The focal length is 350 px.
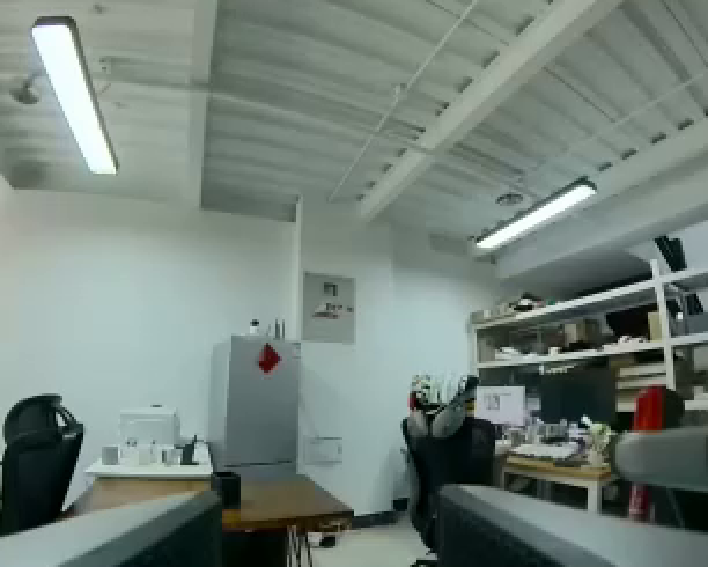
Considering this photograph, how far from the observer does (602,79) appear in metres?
1.72

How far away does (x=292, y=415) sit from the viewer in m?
2.17

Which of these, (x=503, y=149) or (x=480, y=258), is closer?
(x=503, y=149)

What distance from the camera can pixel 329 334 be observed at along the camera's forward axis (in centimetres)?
275.8

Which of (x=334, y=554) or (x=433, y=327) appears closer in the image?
(x=334, y=554)

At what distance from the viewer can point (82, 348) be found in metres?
2.14

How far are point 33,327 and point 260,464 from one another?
79.64 inches

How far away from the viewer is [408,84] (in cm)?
189.3

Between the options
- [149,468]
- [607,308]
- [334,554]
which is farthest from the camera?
[607,308]

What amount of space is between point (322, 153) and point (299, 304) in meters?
1.17

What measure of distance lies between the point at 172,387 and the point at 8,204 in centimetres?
215.5

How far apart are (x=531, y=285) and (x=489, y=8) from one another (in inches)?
135.75

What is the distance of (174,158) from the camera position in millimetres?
2451

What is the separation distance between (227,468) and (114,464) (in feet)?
2.31

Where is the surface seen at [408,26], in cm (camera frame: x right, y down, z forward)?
(28.9, -127.6, 154.2)

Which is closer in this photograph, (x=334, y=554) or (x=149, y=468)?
(x=149, y=468)

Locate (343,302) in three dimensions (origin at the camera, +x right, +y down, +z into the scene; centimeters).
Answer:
(-8.4, 15.3, 289.0)

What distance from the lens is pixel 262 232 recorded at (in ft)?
9.83

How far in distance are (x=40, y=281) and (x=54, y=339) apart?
48.9 centimetres

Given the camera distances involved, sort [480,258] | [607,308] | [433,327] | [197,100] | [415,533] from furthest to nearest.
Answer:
1. [480,258]
2. [433,327]
3. [607,308]
4. [415,533]
5. [197,100]

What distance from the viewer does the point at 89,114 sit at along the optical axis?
54.96 inches

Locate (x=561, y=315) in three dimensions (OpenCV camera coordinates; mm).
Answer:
(1919, 277, 3017)

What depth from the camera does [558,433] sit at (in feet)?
6.96
